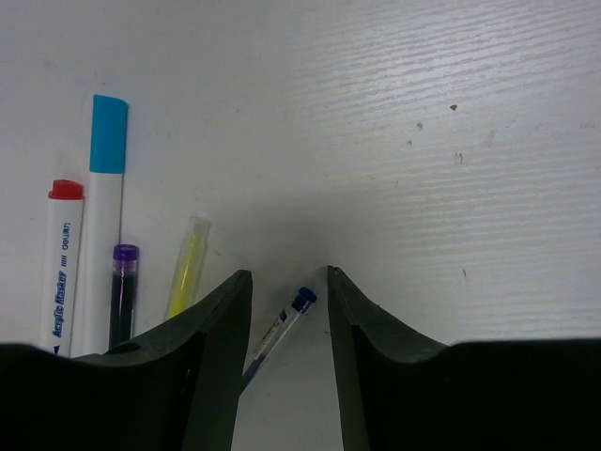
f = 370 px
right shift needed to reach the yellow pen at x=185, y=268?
no

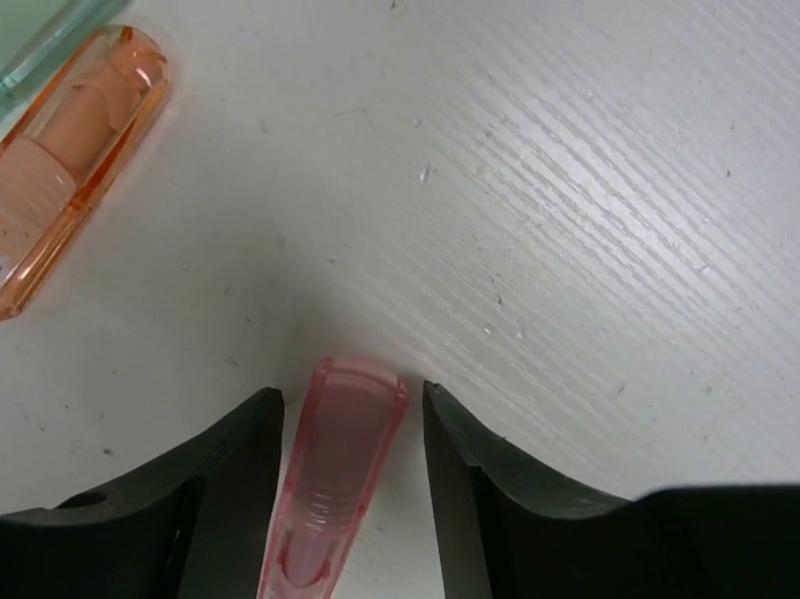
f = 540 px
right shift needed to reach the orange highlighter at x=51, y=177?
no

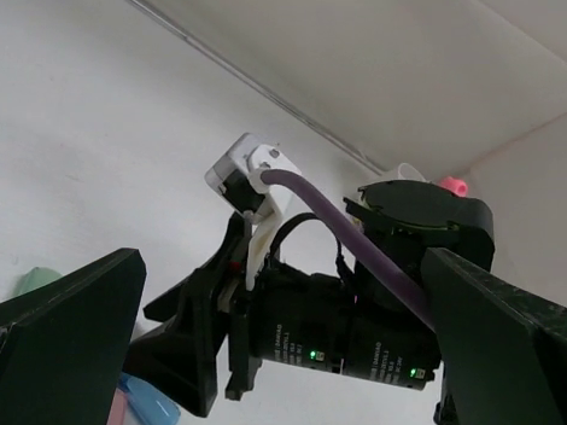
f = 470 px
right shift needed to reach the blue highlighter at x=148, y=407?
no

